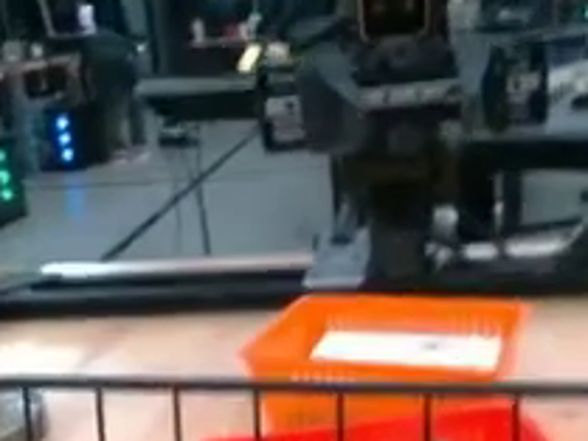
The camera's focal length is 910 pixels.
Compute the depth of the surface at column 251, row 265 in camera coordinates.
870 millimetres

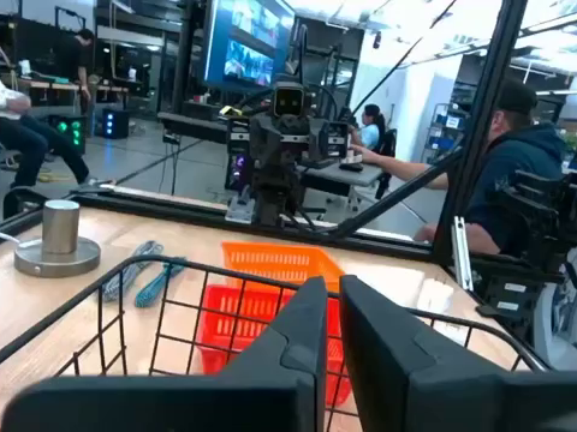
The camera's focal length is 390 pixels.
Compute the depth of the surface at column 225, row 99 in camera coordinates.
1470 millimetres

